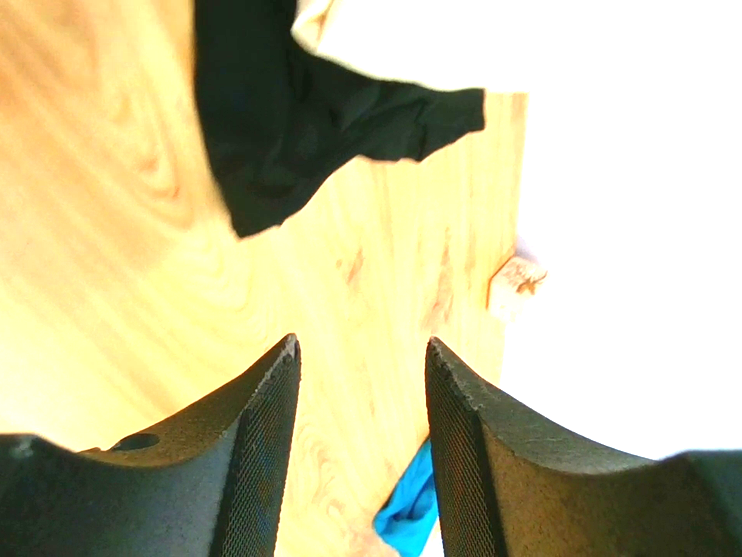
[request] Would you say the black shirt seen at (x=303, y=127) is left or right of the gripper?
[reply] left
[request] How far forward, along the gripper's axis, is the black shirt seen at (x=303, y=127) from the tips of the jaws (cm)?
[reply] 12.3
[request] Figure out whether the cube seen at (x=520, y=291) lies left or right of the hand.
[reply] right
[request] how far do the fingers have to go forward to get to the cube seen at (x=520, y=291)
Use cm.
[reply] 27.0
